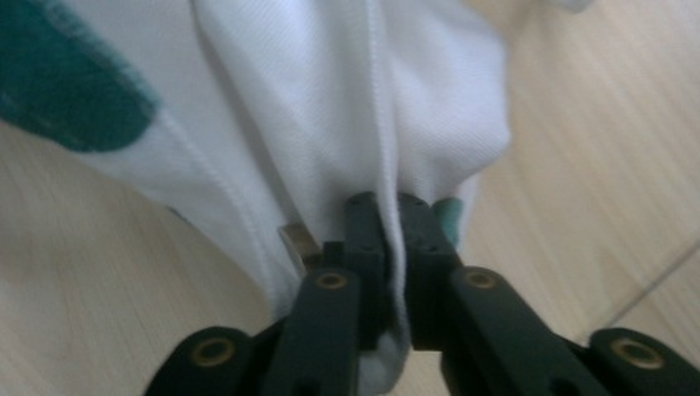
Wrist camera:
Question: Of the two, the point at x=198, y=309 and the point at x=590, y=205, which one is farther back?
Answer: point at x=590, y=205

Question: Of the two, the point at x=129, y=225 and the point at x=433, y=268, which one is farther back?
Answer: point at x=129, y=225

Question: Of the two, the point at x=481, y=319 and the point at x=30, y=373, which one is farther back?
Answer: point at x=30, y=373

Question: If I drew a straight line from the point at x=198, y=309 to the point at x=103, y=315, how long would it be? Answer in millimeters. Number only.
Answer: 32

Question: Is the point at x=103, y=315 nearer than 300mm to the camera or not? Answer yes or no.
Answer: yes

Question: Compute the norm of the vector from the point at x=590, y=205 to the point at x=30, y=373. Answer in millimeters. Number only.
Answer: 218

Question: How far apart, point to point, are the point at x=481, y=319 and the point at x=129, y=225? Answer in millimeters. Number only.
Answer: 124

